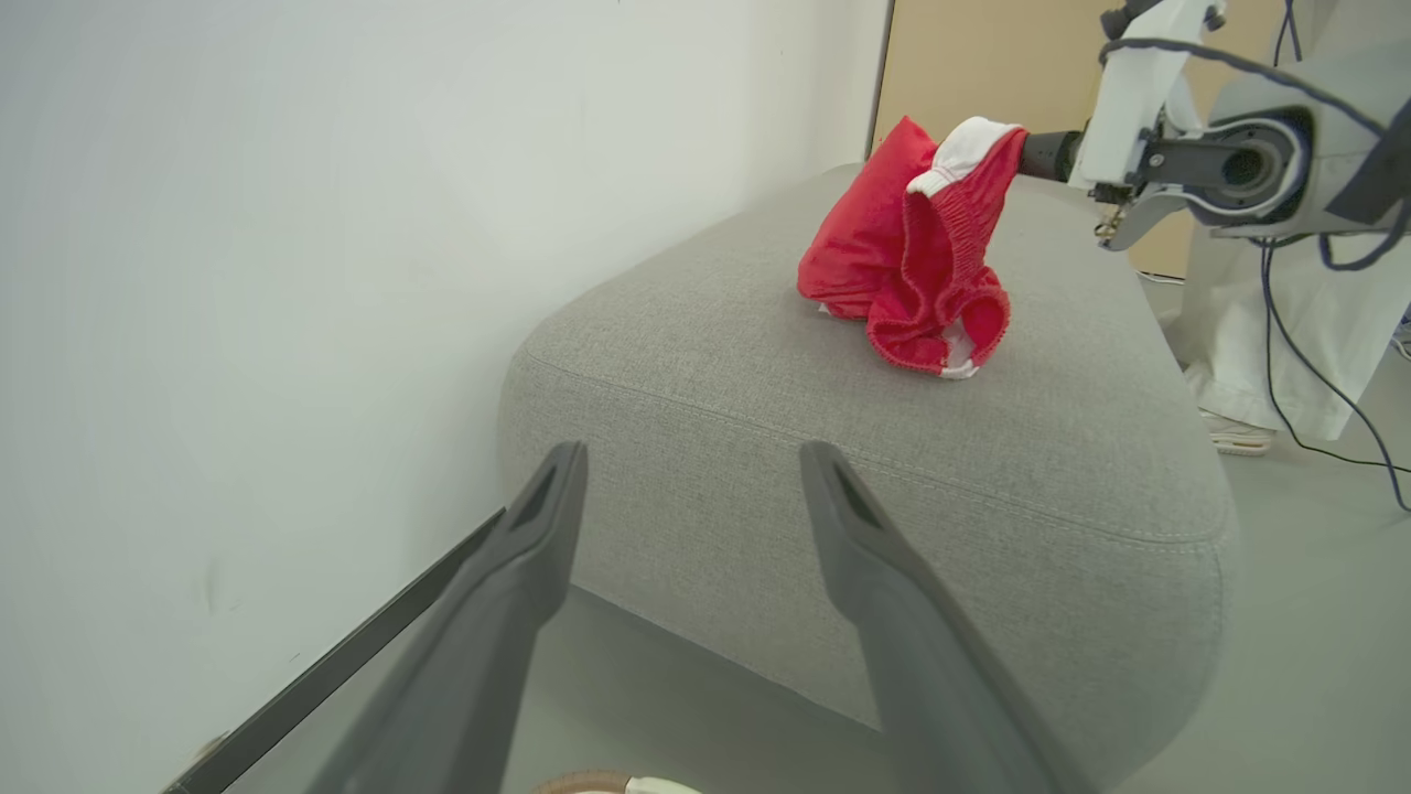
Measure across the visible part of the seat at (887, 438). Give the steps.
Physical size ≈ 47.8 cm
Opposite edges: (526, 340), (1234, 534)
Apparent size = √((1234 - 526)² + (534 - 340)²) = 734 px
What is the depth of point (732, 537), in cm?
35.6
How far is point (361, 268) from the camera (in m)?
0.43
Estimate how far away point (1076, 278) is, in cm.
49.3
